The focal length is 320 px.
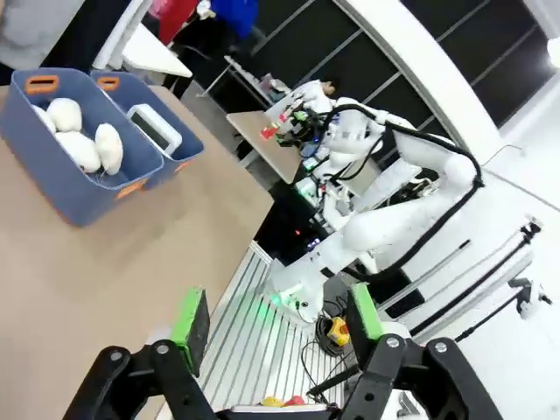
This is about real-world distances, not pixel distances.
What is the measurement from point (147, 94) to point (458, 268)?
3254mm

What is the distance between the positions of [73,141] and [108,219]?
139 mm

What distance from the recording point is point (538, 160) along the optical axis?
2.737 m

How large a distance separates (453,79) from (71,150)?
14.671 feet

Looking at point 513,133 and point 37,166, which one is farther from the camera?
point 513,133

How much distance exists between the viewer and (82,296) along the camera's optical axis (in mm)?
338

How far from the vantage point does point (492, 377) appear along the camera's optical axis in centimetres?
150.3

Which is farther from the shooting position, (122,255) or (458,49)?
(458,49)

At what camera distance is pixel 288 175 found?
81.71 inches

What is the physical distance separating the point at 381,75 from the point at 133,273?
4295 millimetres

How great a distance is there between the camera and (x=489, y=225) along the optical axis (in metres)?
2.966

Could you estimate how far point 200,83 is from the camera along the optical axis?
4.409m

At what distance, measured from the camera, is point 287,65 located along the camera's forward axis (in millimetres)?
4042

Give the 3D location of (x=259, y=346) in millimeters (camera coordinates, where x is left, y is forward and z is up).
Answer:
(52, 766, -340)

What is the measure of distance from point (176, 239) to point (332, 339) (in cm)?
69.3

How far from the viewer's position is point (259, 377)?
69.1cm

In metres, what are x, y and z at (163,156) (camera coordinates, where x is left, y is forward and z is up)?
(0.207, 0.532, 0.104)

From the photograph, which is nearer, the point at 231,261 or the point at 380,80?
the point at 231,261

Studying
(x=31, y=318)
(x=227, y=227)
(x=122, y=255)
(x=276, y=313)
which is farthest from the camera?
(x=276, y=313)

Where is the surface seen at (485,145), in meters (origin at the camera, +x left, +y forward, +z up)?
(-2.876, 3.719, 0.966)

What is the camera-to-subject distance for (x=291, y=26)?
12.514 ft

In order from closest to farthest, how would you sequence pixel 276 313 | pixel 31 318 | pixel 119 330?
pixel 31 318 < pixel 119 330 < pixel 276 313

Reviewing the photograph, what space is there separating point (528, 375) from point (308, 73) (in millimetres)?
4159
